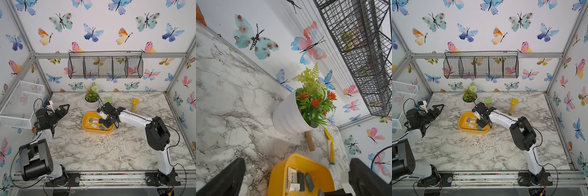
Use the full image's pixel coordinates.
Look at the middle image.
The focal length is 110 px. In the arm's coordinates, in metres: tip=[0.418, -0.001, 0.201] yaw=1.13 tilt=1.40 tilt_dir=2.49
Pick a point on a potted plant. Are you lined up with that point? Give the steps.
Potted plant: at (287, 117)
Going straight down, the gripper lands at: (206, 192)
Offset right in the picture: about 0.091 m
Offset up in the picture: about 0.163 m
Picture right, in the arm's axes = (cos(yaw), sin(yaw)) = (cos(1.13), sin(1.13)) = (0.427, 0.904)
Picture up, in the arm's axes = (-sin(yaw), cos(yaw)) = (-0.904, 0.427)
Move = offset right * picture right + offset up * picture up = 0.091 * (0.427, 0.904) + 0.163 * (-0.904, 0.427) = (-0.108, 0.152) m
New position = tip + move = (0.418, -0.001) + (-0.108, 0.152) = (0.310, 0.151) m
Distance to move = sqrt((-0.108)^2 + 0.152^2) = 0.186 m
Lined up (within 0.02 m)? 0.186 >= 0.02, so no
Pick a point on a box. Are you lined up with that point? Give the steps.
Box: at (279, 173)
Going straight down, the gripper lands at: (206, 192)
Offset right in the picture: about 0.106 m
Offset up in the picture: about 0.039 m
Picture right, in the arm's axes = (cos(yaw), sin(yaw)) = (cos(1.13), sin(1.13)) = (0.427, 0.904)
Picture up, in the arm's axes = (-sin(yaw), cos(yaw)) = (-0.904, 0.427)
Move = offset right * picture right + offset up * picture up = 0.106 * (0.427, 0.904) + 0.039 * (-0.904, 0.427) = (0.010, 0.112) m
New position = tip + move = (0.418, -0.001) + (0.010, 0.112) = (0.428, 0.111) m
Distance to move = sqrt(0.010^2 + 0.112^2) = 0.112 m
Lined up (within 0.02 m)? 0.112 >= 0.02, so no
